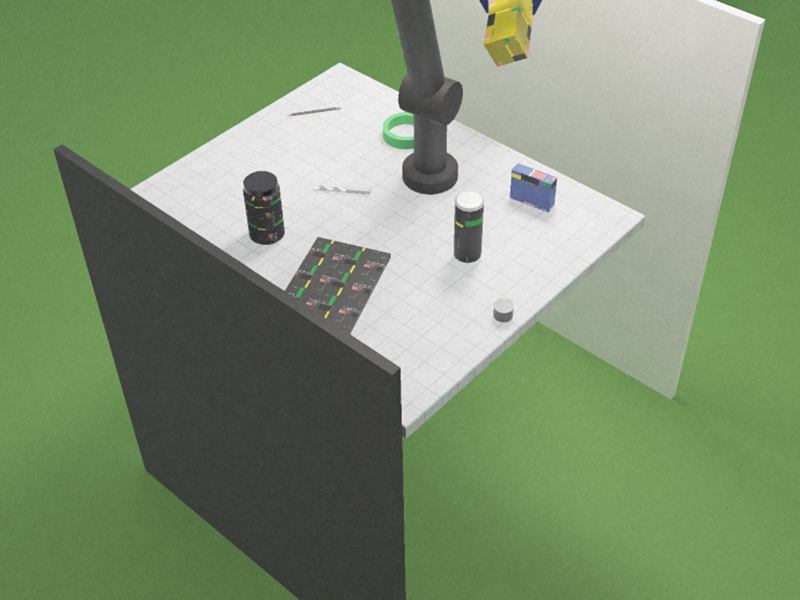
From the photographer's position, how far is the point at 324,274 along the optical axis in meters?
2.061

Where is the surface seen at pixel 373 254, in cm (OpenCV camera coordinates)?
(-4.9, -8.5, 209.8)

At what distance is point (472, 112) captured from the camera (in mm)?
2826

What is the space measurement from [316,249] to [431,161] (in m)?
0.295

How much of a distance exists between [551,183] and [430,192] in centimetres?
24.3

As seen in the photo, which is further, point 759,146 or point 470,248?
point 759,146

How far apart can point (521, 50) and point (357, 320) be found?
676 mm

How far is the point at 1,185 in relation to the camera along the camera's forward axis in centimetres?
357.2

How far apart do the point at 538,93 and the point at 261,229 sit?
86.2cm

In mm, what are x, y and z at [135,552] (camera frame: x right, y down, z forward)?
(-610, 583, 2602)

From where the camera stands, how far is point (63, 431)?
2859 millimetres

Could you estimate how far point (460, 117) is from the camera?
286.8cm

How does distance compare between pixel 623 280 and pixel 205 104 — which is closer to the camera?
pixel 623 280

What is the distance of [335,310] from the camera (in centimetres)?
199.4

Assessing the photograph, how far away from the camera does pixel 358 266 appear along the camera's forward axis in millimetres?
2075

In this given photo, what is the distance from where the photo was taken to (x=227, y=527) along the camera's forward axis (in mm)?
2576

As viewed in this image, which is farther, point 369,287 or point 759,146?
point 759,146
